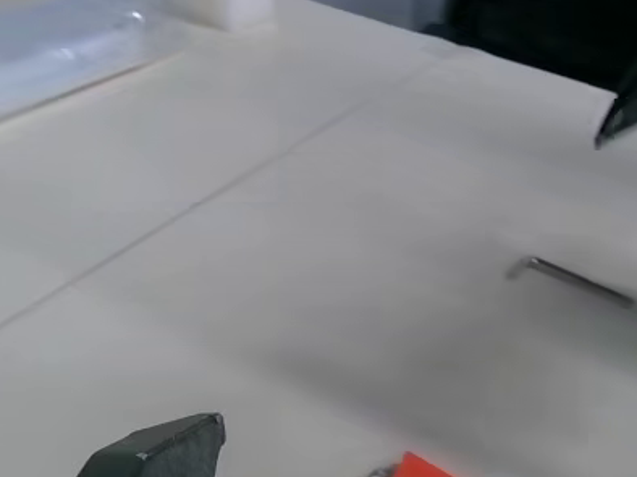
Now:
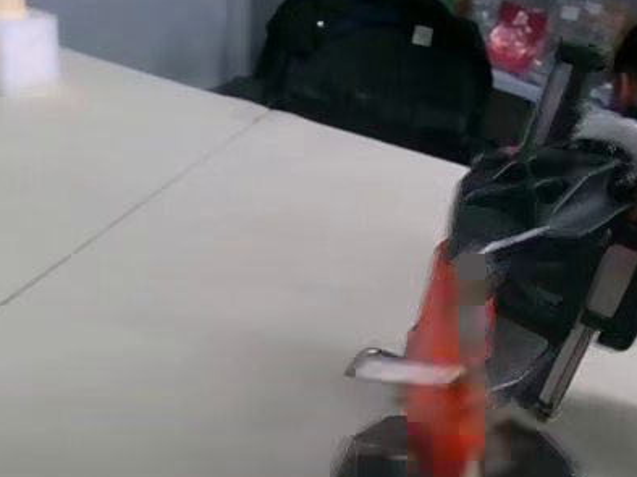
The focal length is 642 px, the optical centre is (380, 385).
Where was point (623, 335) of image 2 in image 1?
moved
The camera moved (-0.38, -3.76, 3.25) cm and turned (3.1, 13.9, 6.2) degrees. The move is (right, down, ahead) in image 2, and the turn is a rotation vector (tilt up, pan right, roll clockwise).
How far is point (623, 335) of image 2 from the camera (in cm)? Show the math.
Same point in image 1: it moved, so can't triangulate
Depth ~ 18.1 cm
